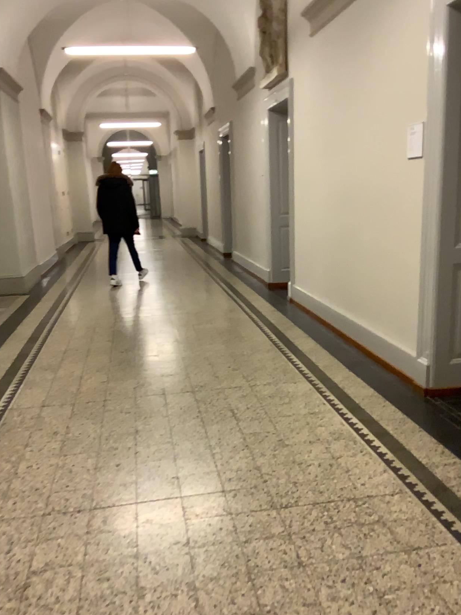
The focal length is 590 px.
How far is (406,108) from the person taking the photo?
3.80m

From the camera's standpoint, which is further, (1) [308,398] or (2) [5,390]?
(2) [5,390]

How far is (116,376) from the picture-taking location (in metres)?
4.48

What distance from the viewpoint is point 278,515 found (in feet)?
8.19

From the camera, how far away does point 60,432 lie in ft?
11.4

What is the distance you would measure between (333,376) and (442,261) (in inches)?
45.7

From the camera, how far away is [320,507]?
255 centimetres

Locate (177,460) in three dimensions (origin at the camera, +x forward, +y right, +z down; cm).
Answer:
(305, -27, 79)

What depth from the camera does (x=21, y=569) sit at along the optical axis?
2.21 metres

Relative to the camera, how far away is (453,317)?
3.73m

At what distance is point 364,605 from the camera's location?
193 cm

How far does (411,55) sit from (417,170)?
722mm

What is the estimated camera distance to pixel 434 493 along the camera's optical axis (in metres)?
2.61

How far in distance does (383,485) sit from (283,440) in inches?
26.6

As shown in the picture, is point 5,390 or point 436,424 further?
point 5,390

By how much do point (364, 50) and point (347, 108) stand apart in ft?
1.60

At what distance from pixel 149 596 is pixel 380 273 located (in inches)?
122

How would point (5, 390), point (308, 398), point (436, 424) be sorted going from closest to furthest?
1. point (436, 424)
2. point (308, 398)
3. point (5, 390)

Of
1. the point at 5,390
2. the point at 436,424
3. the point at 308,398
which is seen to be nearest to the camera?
the point at 436,424

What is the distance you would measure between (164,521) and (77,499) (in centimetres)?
47

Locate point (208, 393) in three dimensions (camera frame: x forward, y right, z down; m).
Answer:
(4.02, -0.15, 0.59)

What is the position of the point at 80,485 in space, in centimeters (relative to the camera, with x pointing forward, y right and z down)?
(283, -72, 85)
